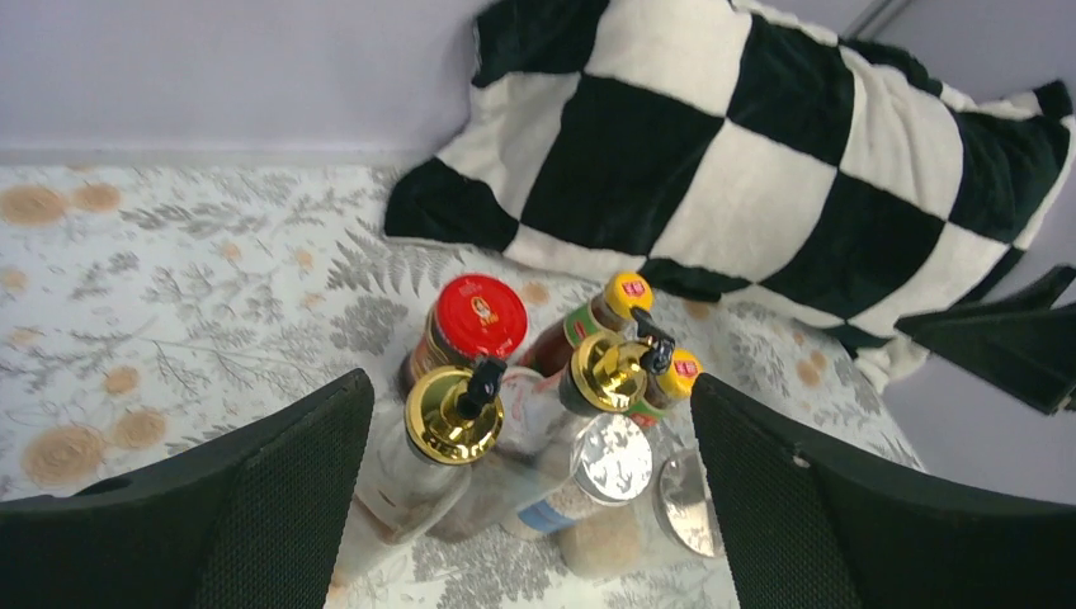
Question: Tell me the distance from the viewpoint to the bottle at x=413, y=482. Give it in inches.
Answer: around 9 in

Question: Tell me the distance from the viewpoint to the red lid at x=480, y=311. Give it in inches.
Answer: around 15 in

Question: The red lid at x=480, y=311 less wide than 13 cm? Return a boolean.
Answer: true

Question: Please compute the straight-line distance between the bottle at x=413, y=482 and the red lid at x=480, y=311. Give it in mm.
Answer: around 167 mm

